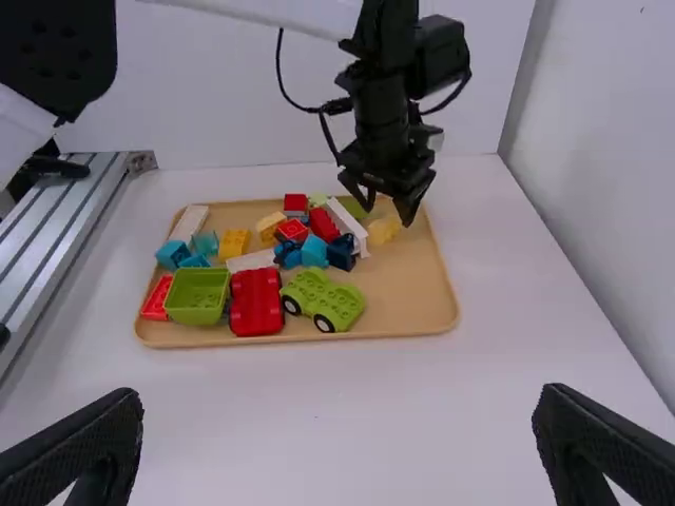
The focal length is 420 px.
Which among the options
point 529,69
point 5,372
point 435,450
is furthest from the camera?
point 529,69

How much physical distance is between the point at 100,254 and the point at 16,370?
18.8 cm

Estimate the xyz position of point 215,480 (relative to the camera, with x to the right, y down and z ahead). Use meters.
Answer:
(-0.109, 0.197, 0.364)

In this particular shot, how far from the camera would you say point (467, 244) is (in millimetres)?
590

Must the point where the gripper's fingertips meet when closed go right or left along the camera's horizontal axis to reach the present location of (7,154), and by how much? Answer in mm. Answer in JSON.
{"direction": "left", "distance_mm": 213}

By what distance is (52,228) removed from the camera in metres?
0.575

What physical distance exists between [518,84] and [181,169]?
62.0cm

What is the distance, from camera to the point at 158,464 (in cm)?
37.4

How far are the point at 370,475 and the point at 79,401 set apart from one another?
0.303 m

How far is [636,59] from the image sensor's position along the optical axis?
46.0 centimetres

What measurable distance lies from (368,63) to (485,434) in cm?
36.9

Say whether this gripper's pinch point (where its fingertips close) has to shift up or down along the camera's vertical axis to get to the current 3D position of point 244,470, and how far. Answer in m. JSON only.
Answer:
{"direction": "down", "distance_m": 0.156}

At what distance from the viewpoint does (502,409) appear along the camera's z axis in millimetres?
409

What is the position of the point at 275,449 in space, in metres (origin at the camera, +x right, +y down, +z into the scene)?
(-0.059, 0.178, 0.383)

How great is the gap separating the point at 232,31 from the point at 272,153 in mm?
207

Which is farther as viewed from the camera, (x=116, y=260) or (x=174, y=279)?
(x=116, y=260)

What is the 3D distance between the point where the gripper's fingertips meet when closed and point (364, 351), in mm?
372

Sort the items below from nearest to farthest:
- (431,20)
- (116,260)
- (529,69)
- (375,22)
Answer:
(375,22)
(431,20)
(116,260)
(529,69)

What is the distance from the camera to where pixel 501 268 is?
0.553 m

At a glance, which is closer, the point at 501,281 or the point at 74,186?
the point at 501,281

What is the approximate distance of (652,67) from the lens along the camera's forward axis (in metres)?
0.440

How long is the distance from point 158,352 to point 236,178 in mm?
361

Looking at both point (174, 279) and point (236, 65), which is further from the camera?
point (236, 65)

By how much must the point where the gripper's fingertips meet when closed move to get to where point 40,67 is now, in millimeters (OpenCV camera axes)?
(-172, -144, 141)

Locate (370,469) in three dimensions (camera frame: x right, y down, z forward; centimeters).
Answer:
(2.9, 19.0, 36.9)

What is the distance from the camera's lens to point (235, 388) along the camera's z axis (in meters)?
0.428

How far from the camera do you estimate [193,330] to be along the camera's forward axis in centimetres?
47.9
